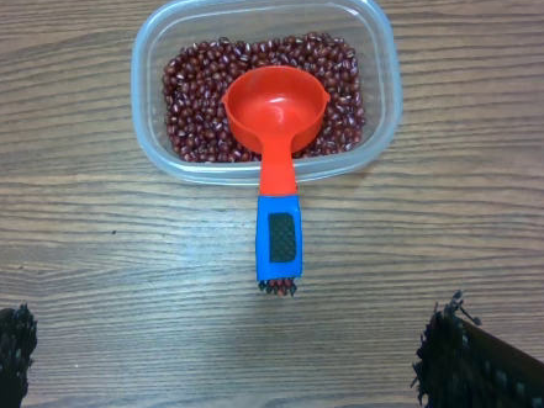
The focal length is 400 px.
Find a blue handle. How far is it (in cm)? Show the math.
Position in the image: (278, 239)
Edge pixels: (278, 197), (278, 277)
Span in pixels = 277 − 197 = 80 px
Physical span ≈ 4.2 cm
Depth = focal length × physical span / span in pixels = 400 × 4.2 / 80 = 21.0 cm
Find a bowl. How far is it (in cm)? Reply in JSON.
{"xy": [262, 12], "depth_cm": 25.5}
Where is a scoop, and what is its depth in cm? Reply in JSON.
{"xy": [275, 99], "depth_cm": 28.4}
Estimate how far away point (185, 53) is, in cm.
28.0
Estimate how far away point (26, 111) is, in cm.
32.3
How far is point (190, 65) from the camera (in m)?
0.281
